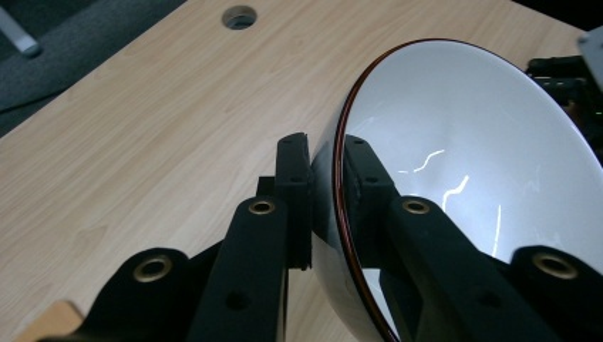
Operator: What distance separates pixel 59,304 from the camera? [centimeters] Tell me briefly.
Robot: From the viewpoint of this photo, pixel 59,304 is 28 centimeters away.
Operator: Next: pixel 60,106 or pixel 468,175, which is closer to the camera? Tell me briefly.
Robot: Of pixel 60,106 and pixel 468,175, the one in front from the camera's view is pixel 468,175.
Operator: Is pixel 424,275 farther from the camera than pixel 411,54, or is it the other way around? Tell me briefly.
Robot: Of pixel 424,275 and pixel 411,54, the one with the larger depth is pixel 411,54.
Operator: How far away does pixel 319,56 sit from the point where this was shot? [centimeters] Tell me briefly.
Robot: Seen from the camera, pixel 319,56 lies at a depth of 39 centimeters.
Operator: What's the depth of pixel 360,200 in this frame? [centimeters] Tell me briefly.
Robot: The estimated depth of pixel 360,200 from the camera is 8 centimeters.
